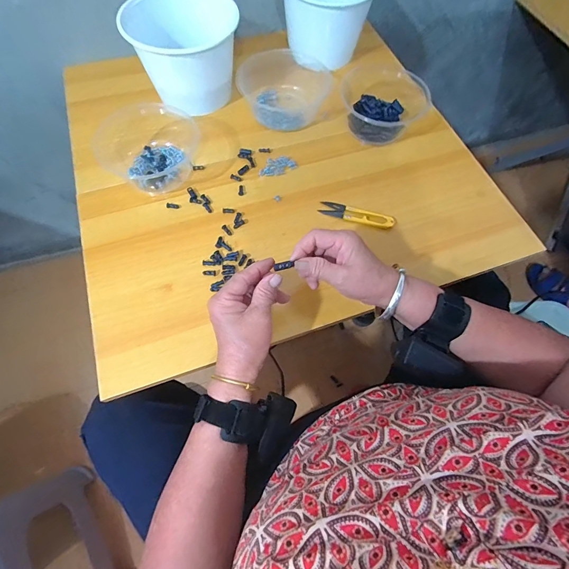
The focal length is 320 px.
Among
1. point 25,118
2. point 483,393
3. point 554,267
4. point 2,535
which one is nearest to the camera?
point 483,393

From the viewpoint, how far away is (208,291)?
0.40 meters

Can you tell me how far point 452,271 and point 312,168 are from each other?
241mm

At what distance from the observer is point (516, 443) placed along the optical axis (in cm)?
20.1

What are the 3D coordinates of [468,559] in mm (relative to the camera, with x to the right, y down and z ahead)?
(87, 130, 154)

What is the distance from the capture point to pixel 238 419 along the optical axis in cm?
29.0

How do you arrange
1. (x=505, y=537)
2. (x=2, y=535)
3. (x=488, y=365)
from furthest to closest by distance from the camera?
(x=2, y=535)
(x=488, y=365)
(x=505, y=537)

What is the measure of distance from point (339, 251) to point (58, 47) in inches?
24.93

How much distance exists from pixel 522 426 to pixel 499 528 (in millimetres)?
71

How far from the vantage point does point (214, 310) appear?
30.9 centimetres

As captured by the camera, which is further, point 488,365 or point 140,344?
point 140,344

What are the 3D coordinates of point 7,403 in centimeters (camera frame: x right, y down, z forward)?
(-65.2, 28.0, 76.3)

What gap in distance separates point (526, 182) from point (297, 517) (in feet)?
3.66

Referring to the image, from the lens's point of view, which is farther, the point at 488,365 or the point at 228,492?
the point at 488,365

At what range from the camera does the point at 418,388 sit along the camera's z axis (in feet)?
1.10

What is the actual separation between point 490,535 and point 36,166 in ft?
2.96

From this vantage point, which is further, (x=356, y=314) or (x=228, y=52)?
(x=228, y=52)

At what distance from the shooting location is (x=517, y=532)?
15.3cm

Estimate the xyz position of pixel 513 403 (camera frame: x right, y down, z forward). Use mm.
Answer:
(166, 86, 236)

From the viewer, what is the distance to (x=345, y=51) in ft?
1.80

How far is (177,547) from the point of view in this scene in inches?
9.84

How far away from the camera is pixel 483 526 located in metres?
0.16

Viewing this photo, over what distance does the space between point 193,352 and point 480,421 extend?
0.914 ft
